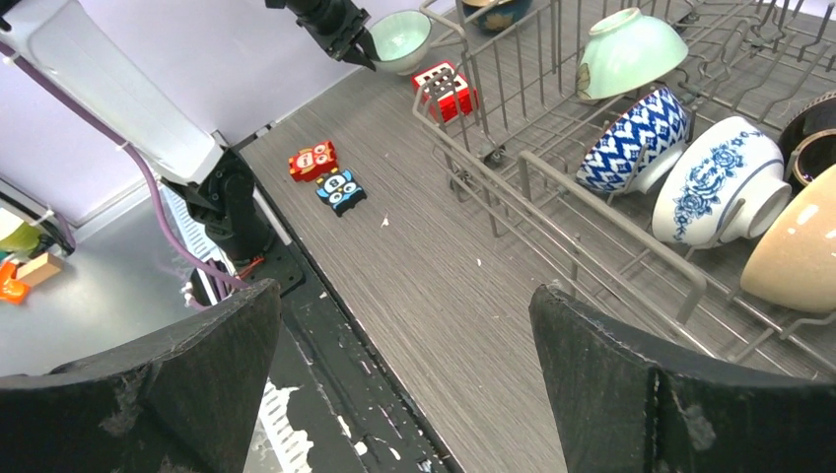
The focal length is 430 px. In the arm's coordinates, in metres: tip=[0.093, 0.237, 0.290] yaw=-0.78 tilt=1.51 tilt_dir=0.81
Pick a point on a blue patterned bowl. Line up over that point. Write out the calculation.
Blue patterned bowl: pixel (652, 125)
Going straight down, the gripper lands at: (495, 447)
Error right in the picture ≈ 0.177 m
Error up in the picture ≈ 0.225 m
Picture right, in the arm's axes = (cos(yaw), sin(yaw)) = (cos(-0.78), sin(-0.78)) = (0.711, -0.703)
Picture up, in the arm's axes = (-sin(yaw), cos(yaw)) = (0.703, 0.711)
Move = error right · picture right + error up · picture up = 0.177 · (0.711, -0.703) + 0.225 · (0.703, 0.711) = (0.284, 0.036) m
Target = tip + move = (0.093, 0.237) + (0.284, 0.036) = (0.377, 0.273) m
Distance to move = √(0.284² + 0.036²) = 0.286 m
Already lined up (within 0.02 m)? 0.286 ≥ 0.02, so no
